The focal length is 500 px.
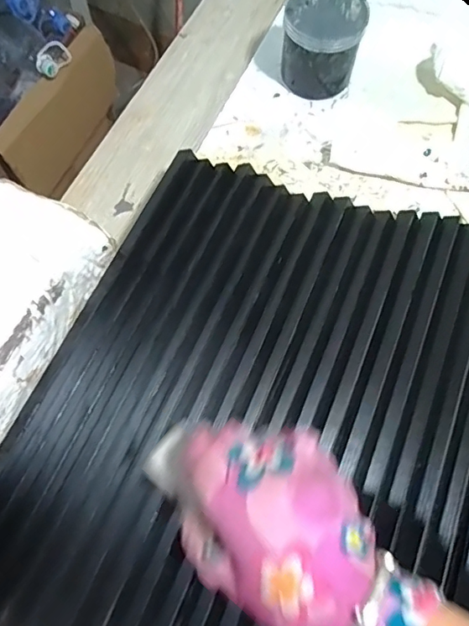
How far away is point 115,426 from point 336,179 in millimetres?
322

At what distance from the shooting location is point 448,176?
1.628 ft

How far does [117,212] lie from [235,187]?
5.03 inches

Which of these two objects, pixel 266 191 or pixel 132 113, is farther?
pixel 132 113

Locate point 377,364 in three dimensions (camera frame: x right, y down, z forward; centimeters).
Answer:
(10.9, 3.9, 38.0)

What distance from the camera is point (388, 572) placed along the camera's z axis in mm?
250

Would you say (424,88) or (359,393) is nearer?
(359,393)

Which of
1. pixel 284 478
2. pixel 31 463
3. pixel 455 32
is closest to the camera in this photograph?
pixel 284 478

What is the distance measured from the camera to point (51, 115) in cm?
118.1

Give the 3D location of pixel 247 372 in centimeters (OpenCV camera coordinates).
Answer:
(1.0, 4.5, 37.7)

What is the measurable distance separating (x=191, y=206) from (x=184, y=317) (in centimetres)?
10.3

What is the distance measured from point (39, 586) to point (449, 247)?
1.293 ft

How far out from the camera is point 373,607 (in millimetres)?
236

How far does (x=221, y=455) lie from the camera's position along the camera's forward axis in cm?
28.2

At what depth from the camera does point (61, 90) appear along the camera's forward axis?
117.5 centimetres

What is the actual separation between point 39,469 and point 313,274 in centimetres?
25.3

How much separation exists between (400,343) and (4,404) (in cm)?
29.0

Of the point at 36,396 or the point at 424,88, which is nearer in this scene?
the point at 36,396

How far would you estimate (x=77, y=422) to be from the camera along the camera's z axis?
366 mm

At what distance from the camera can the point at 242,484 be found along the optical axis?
268 mm

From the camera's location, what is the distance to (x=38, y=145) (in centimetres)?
118.7

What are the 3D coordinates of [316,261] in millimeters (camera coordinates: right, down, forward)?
(68, -43, 418)

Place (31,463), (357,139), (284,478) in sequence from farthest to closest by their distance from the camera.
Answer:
(357,139) → (31,463) → (284,478)
